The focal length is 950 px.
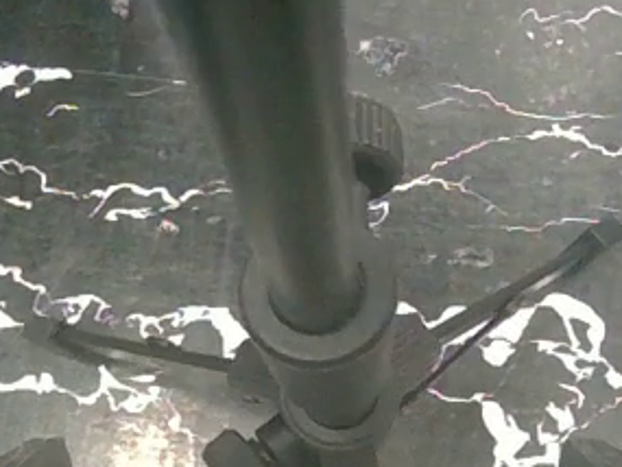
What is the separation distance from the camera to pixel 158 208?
0.956 ft

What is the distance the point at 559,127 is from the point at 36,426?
0.590 feet

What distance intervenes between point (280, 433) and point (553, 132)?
153 mm

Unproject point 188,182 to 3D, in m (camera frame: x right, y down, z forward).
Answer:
(-0.037, -0.015, 0.293)

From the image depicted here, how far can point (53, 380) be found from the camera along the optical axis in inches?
10.88

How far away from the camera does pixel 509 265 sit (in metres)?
0.28

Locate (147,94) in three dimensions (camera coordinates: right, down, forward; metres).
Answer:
(-0.051, -0.043, 0.304)

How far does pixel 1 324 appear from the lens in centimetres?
28.3

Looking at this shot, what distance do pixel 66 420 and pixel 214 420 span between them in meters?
0.04

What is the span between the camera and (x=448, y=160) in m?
0.29

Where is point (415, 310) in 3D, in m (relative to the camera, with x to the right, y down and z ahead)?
(0.031, 0.023, 0.276)

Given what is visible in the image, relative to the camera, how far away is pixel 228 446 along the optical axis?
0.18 metres

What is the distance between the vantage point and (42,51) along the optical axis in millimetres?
311

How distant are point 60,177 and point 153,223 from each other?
0.03 metres

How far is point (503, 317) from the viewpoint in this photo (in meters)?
0.27

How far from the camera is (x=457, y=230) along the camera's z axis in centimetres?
28.3
